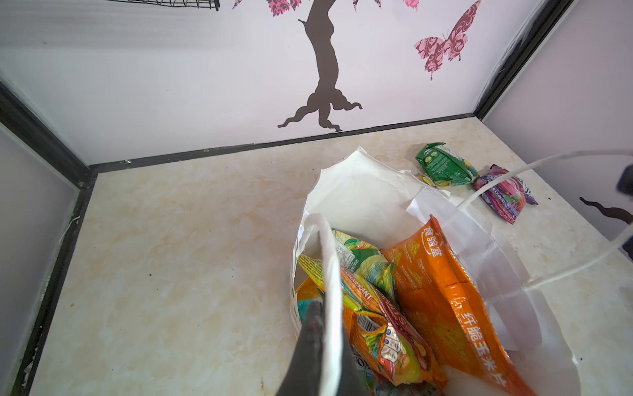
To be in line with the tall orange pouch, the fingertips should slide eleven centimetres to the right.
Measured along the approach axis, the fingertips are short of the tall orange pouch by eight centimetres.
